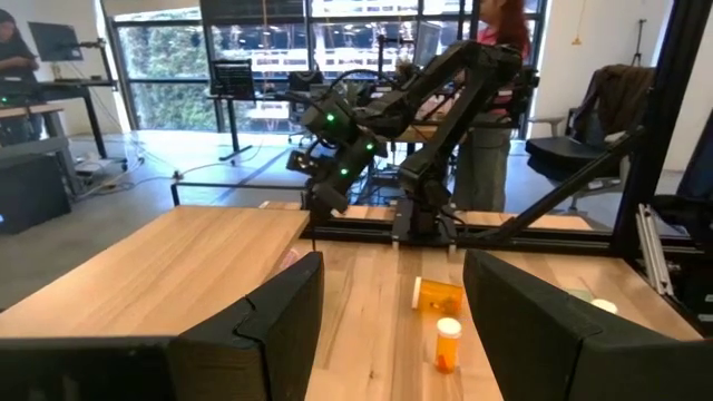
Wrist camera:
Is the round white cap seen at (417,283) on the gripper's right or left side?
Right
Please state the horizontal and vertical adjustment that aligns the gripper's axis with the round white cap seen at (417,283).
Right: 0.071 m / down: 0.231 m
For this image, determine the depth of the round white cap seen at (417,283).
0.522 m
